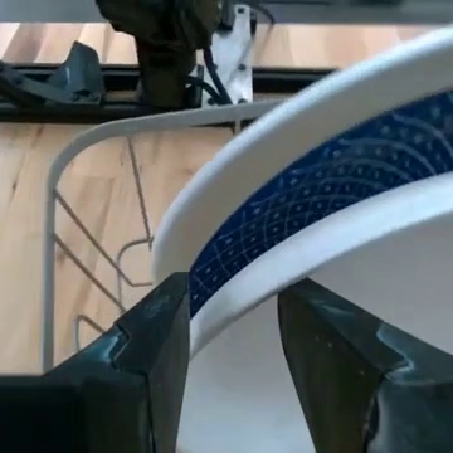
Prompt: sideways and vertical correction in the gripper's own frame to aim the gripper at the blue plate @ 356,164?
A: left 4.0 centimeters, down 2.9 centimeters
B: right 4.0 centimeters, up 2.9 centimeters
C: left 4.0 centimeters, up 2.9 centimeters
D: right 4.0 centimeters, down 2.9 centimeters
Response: B

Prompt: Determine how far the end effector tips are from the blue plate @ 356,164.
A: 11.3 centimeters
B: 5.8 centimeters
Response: B

